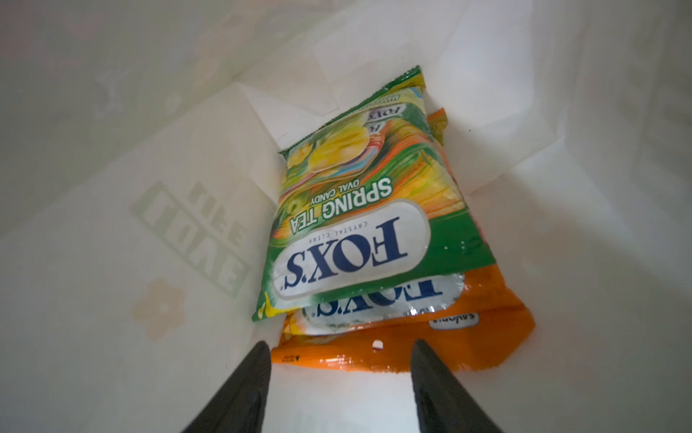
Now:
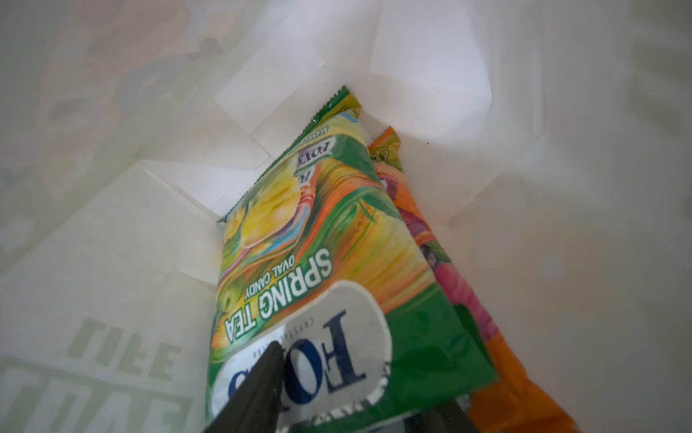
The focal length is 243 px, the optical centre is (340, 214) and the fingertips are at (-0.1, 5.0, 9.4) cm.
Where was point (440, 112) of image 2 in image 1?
[487, 107]
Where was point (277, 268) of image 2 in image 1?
[342, 187]
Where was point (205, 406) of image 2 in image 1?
[264, 272]
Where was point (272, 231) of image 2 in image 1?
[339, 162]
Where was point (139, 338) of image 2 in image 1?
[224, 210]
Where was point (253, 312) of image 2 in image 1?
[316, 213]
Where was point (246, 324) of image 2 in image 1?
[308, 221]
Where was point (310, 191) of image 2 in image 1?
[379, 138]
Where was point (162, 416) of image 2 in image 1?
[233, 267]
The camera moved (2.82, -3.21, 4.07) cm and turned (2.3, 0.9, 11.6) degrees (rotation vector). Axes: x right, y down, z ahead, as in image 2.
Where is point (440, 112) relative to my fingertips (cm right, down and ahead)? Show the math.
Same point in image 1: (487, 107)
Lens distortion: small, but non-square pixels can throw off triangulation
Depth by eye ≈ 14.5 cm
Right of the camera ≈ 6.0 cm
Down from the camera ≈ -5.8 cm
Offset = (right, down, depth) − fingertips = (6.0, -5.8, 14.5) − (-0.1, 5.0, 9.4) = (6.1, -10.8, 5.1) cm
Between the fingers? no
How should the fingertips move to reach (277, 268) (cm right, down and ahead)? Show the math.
Same point in image 1: (342, 187)
Lens distortion: small, but non-square pixels can throw off triangulation
Depth by eye ≈ 10.9 cm
Right of the camera = (x − centre x) × depth / focal length = (277 − 340) × 10.9 / 243 = -2.8 cm
Down from the camera = (y − centre y) × depth / focal length = (268 − 214) × 10.9 / 243 = 2.4 cm
Offset = (right, down, depth) − fingertips = (-2.8, 2.4, 10.9) − (-0.1, 5.0, 9.4) = (-2.7, -2.6, 1.5) cm
Between the fingers? no
